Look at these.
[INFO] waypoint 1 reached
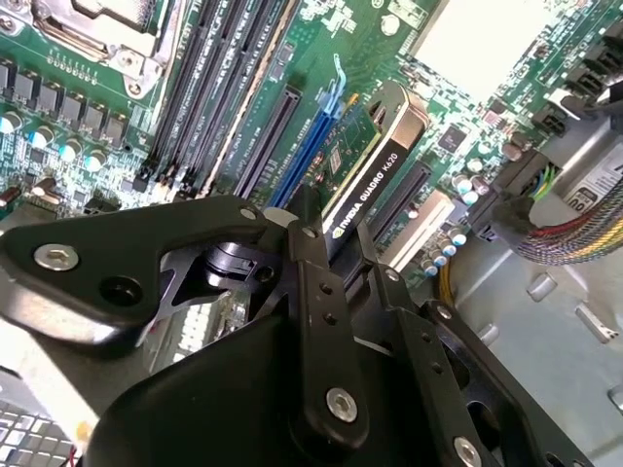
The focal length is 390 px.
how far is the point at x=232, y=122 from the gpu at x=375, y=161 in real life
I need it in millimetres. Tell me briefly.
Around 99 millimeters.
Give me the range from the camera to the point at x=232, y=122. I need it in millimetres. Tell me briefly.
The point at x=232, y=122 sits about 194 millimeters away.
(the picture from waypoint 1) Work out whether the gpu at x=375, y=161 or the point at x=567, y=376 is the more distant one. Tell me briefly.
It would be the point at x=567, y=376.
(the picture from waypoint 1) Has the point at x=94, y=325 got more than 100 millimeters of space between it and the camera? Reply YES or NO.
NO
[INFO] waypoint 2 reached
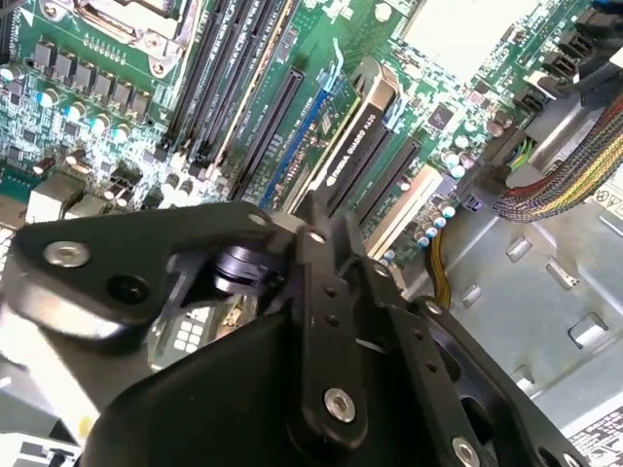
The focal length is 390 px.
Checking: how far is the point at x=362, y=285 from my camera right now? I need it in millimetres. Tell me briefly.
That's 118 millimeters.
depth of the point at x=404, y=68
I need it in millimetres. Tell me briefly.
Around 213 millimeters.
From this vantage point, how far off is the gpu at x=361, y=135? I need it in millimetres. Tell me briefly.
The camera is 159 millimeters from the gpu at x=361, y=135.
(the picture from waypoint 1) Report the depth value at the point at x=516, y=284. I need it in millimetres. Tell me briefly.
The depth is 202 millimeters.
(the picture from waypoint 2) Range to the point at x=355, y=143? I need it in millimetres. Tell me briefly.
Looks like 160 millimeters.
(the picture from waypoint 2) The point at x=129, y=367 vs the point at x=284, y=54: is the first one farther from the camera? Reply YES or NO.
NO
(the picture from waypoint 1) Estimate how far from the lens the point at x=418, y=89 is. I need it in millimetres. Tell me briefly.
It's about 191 millimeters away.
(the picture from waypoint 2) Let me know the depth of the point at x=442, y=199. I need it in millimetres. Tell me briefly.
The camera is 255 millimeters from the point at x=442, y=199.
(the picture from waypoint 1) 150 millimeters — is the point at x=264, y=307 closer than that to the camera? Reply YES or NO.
YES
